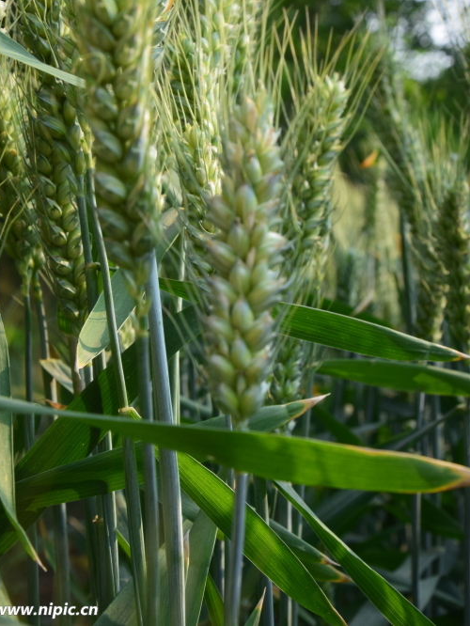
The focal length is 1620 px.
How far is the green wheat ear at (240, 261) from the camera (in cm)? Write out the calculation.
Endpoints: (250, 97), (242, 426)
Actual size ≈ 9.4 cm
Apparent size = sqrt((250 - 242)^2 + (426 - 97)^2) = 329 px
Depth = focal length * actual size / apparent size = 1620 * 9.4 / 329 = 46.3 cm
